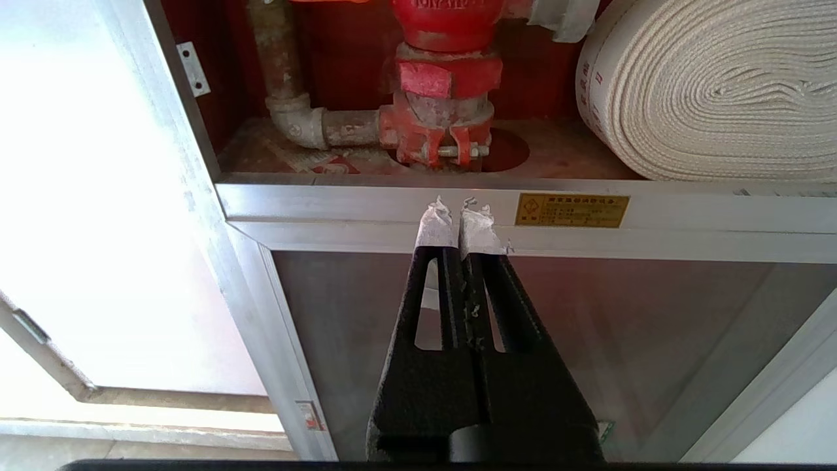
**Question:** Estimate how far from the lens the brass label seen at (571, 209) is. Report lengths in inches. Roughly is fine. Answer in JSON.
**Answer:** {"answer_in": 14}

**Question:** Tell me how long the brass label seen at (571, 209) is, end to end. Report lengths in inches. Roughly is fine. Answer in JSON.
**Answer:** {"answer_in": 4}

